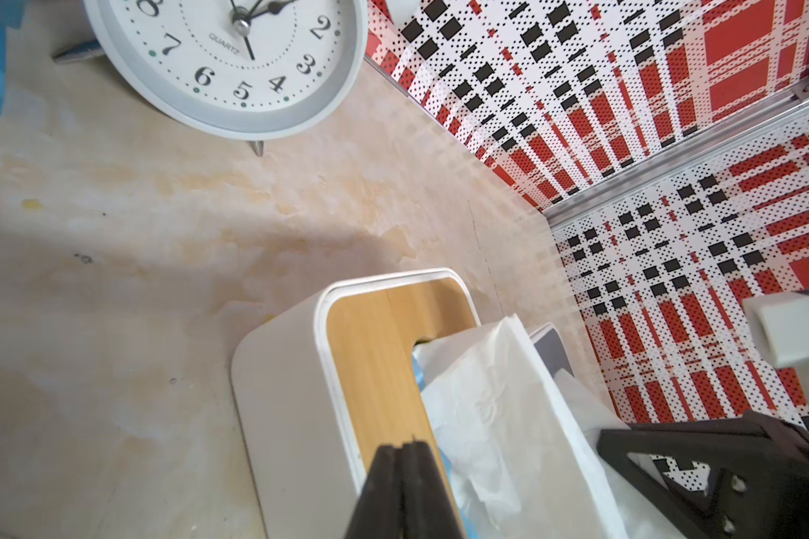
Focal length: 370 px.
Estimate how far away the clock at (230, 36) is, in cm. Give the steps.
Physical size ≈ 10.0 cm
Opposite edges: (97, 36), (366, 36)
Apparent size = 366 - 97 = 269 px
Distance from the camera = focal length * physical size / apparent size = 370 * 10.0 / 269 = 13.8 cm
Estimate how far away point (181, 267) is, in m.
0.160
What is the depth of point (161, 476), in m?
0.128
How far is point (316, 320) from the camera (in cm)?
12.9
